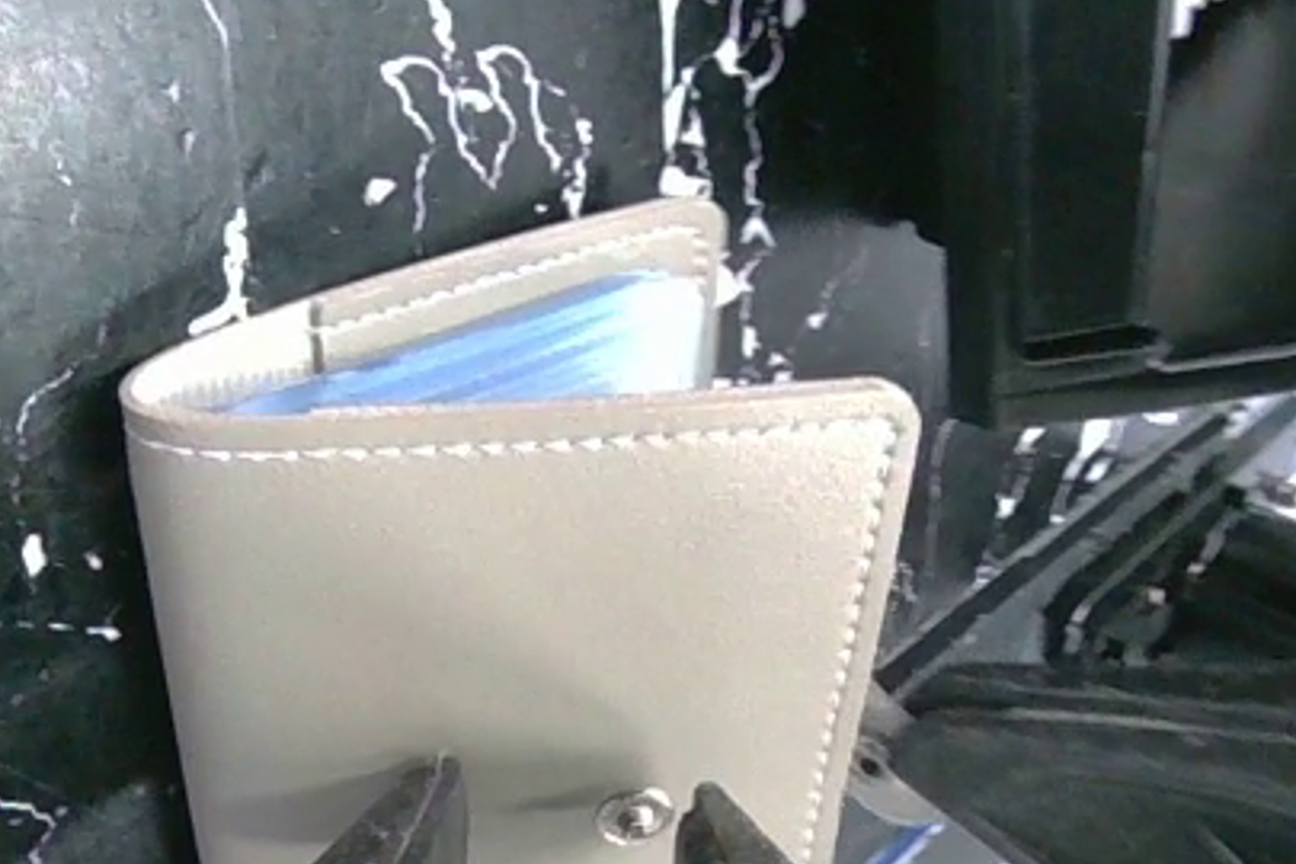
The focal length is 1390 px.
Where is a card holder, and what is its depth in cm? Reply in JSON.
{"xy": [552, 587], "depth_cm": 13.6}
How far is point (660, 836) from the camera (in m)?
0.159
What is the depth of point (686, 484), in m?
0.132
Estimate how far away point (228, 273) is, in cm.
13.3
